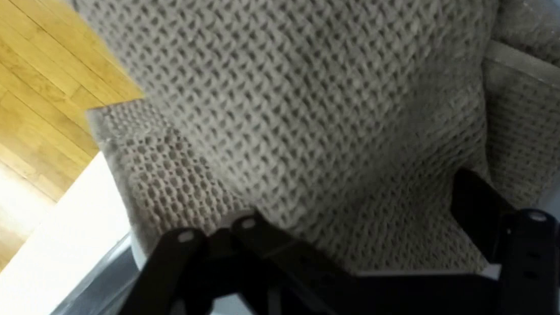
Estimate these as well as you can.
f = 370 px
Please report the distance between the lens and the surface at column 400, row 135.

5.0 inches

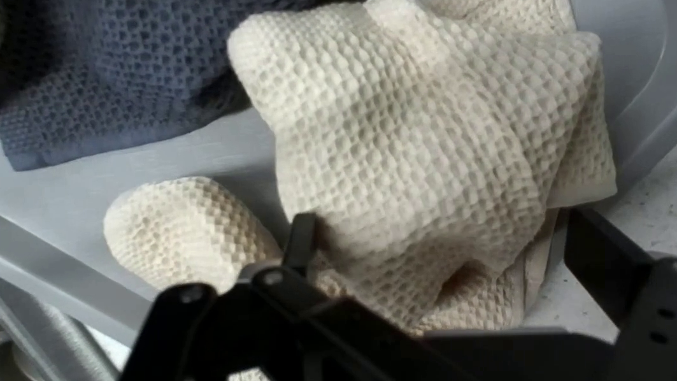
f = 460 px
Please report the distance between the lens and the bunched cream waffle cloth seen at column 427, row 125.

5.8 inches

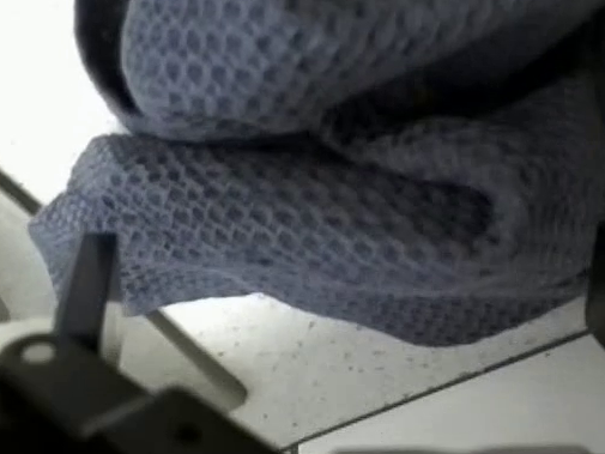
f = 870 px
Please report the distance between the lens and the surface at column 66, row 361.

4.3 inches

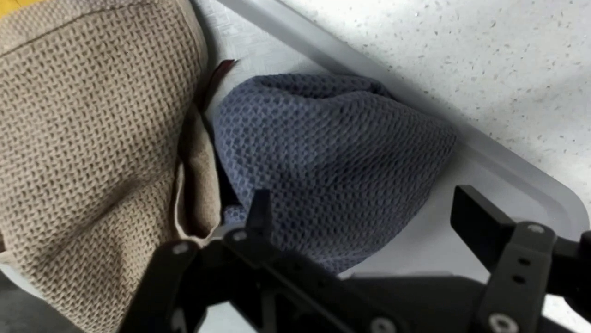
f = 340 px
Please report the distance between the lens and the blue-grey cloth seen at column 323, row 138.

7.1 inches

